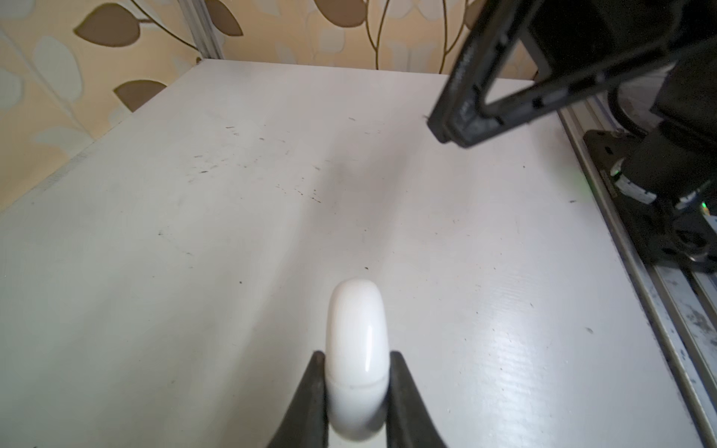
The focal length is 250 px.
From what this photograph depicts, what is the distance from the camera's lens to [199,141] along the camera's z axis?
15.07 inches

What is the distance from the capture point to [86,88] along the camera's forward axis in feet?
1.312

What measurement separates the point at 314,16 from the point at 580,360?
656 millimetres

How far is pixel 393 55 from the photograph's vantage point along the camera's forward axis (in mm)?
538

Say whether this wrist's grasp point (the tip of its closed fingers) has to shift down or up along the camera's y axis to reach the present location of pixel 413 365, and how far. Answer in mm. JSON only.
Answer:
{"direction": "down", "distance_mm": 54}

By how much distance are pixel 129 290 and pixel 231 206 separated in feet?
0.402

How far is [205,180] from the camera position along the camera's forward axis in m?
0.330

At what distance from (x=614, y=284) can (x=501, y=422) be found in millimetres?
165

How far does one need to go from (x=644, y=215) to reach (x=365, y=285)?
0.339 meters

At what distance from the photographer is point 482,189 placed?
302 mm

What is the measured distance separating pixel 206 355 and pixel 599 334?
32.5cm

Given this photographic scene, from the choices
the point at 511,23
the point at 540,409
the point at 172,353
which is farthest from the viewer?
the point at 172,353

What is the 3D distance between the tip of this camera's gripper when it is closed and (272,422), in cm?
13.4

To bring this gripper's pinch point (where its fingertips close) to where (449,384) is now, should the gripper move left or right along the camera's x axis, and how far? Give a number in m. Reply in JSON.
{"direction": "right", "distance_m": 0.070}

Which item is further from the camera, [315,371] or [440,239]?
[440,239]

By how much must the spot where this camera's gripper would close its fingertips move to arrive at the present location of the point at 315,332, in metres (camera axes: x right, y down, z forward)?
(-0.036, 0.036, 0.120)

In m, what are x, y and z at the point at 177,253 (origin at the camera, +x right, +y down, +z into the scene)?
(-0.193, 0.030, 0.266)

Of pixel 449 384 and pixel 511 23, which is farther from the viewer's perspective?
pixel 449 384

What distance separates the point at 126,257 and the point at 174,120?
256 mm

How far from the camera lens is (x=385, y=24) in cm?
50.3

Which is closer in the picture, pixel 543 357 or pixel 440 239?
pixel 543 357

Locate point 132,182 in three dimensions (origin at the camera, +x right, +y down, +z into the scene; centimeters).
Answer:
(-30.3, -5.2, 33.5)

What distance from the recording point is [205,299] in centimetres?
23.5

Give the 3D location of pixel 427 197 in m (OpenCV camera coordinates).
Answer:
(0.082, -0.029, 0.299)

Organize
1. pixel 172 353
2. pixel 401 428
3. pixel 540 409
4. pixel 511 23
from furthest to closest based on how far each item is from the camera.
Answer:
1. pixel 172 353
2. pixel 540 409
3. pixel 511 23
4. pixel 401 428

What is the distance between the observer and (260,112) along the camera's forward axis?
42.3 cm

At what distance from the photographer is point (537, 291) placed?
22.8 cm
